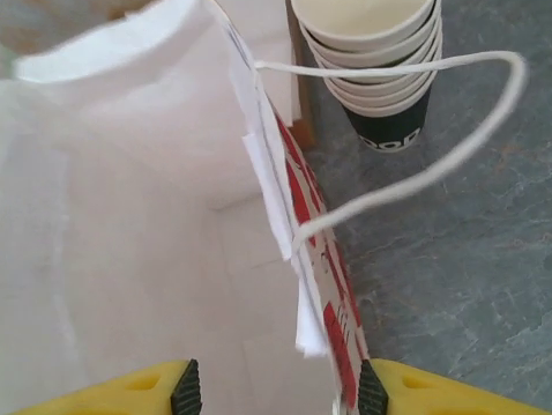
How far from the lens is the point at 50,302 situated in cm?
22.5

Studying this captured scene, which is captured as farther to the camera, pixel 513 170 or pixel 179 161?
pixel 513 170

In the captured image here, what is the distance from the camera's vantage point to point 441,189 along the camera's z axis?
40.5 centimetres

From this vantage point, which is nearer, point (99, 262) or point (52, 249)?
point (52, 249)

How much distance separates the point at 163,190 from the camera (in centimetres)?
36.6

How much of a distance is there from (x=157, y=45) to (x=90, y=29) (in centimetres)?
43.3

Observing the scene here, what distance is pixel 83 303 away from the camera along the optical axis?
0.807ft

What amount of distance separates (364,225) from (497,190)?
11.9 cm

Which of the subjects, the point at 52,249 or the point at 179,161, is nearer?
the point at 52,249

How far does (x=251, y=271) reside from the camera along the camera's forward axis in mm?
436

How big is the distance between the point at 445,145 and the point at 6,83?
1.145ft

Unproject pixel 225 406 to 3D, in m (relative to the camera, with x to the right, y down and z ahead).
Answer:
(-0.039, 0.156, 0.352)

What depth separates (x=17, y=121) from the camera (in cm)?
23.1

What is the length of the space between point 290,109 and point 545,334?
11.02 inches

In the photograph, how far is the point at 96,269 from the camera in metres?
0.265

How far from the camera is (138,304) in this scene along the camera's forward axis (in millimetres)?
291

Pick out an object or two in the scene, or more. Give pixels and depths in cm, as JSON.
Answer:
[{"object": "red-and-white paper bag", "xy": [124, 192], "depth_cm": 31.1}]

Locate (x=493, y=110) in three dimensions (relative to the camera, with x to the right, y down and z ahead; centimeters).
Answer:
(20.0, -8.9, 41.3)
